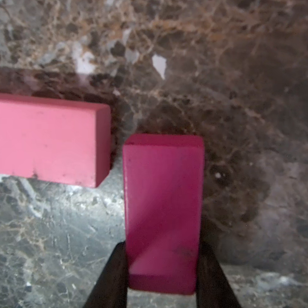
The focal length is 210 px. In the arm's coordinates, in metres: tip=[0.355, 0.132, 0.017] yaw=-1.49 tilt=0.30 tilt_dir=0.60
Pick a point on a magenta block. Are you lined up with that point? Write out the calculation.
Magenta block: pixel (162, 199)
Going straight down, the gripper lands at: (160, 252)
Offset right in the picture ~ 0.003 m
Offset up in the picture ~ 0.031 m
Picture right, in the arm's axes = (cos(yaw), sin(yaw)) = (cos(-1.49), sin(-1.49)) = (0.081, -0.997)
Picture up, in the arm's axes = (-sin(yaw), cos(yaw)) = (0.997, 0.081)
Move = offset right * picture right + offset up * picture up = 0.003 * (0.081, -0.997) + 0.031 * (0.997, 0.081) = (0.031, 0.000) m
New position = tip + move = (0.355, 0.132) + (0.031, 0.000) = (0.386, 0.132) m
Length of the move = sqrt(0.031**2 + 0.000**2) = 0.031 m
Lined up (within 0.02 m)? 0.031 >= 0.02, so no
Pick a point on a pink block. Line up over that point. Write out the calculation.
Pink block: pixel (28, 136)
Going straight down, the gripper lands at: (160, 252)
Offset right in the picture ~ -0.049 m
Offset up in the picture ~ 0.051 m
Picture right, in the arm's axes = (cos(yaw), sin(yaw)) = (cos(-1.49), sin(-1.49)) = (0.081, -0.997)
Picture up, in the arm's axes = (-sin(yaw), cos(yaw)) = (0.997, 0.081)
Move = offset right * picture right + offset up * picture up = -0.049 * (0.081, -0.997) + 0.051 * (0.997, 0.081) = (0.047, 0.053) m
New position = tip + move = (0.355, 0.132) + (0.047, 0.053) = (0.402, 0.185) m
Length of the move = sqrt(0.047**2 + 0.053**2) = 0.071 m
Lined up to begin with (within 0.02 m)? 0.071 >= 0.02, so no
